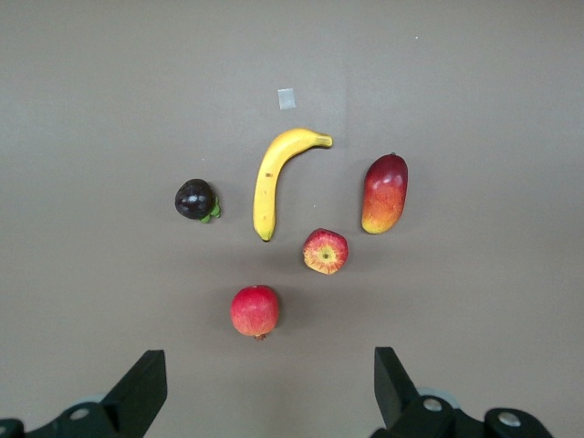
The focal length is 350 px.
Query: In m, how far is the apple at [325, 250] from the fingertips along x, y and z, given camera axes x right, y down, z forward? Positive values mean it lies in that axis's positive direction from the fingertips.
Result: (0.055, -0.022, 0.356)
Query: Using the camera's axis convention (x right, y down, z forward), give the vector in m that goes from the gripper's fingertips to the banana.
Result: (0.008, -0.182, 0.361)
